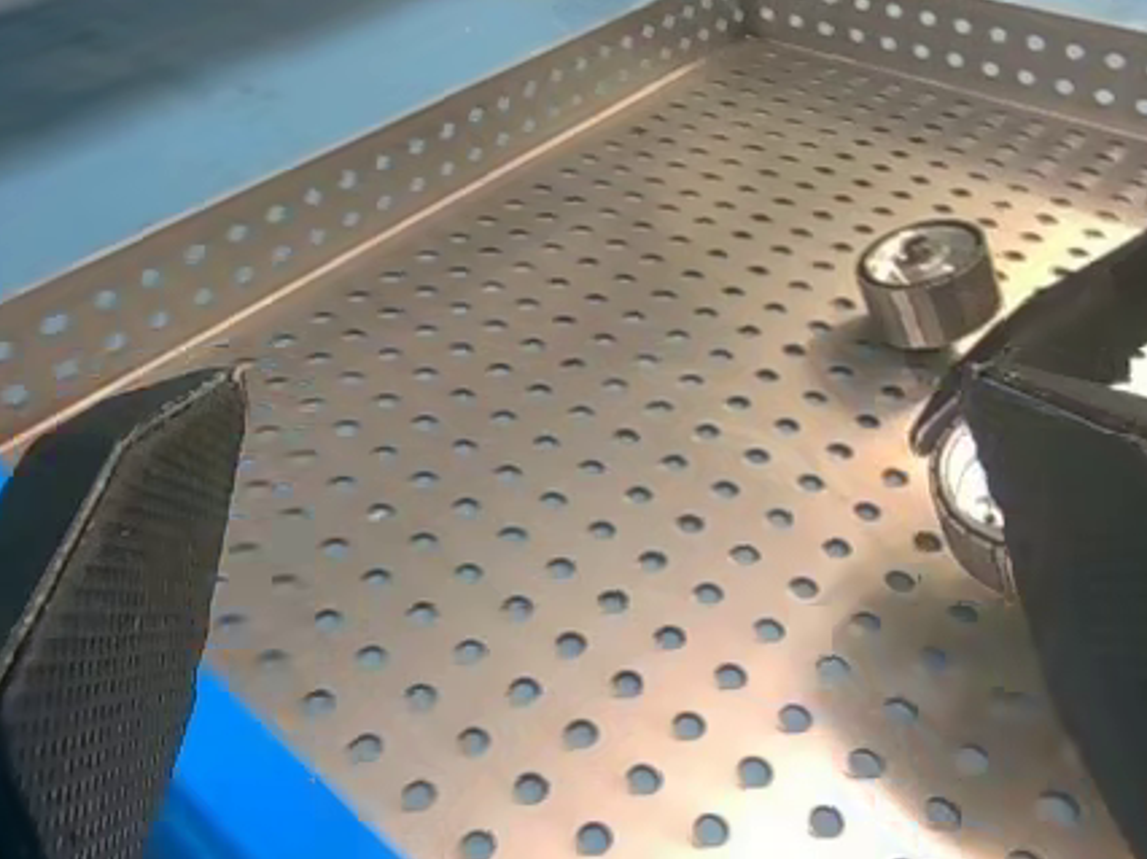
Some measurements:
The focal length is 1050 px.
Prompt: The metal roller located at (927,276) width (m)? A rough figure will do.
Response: roughly 0.03 metres

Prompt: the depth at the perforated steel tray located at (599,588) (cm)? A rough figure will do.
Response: roughly 23 centimetres

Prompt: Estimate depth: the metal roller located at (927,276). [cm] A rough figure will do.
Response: roughly 28 centimetres

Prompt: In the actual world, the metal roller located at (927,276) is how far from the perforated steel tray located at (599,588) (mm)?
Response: roughly 127 millimetres

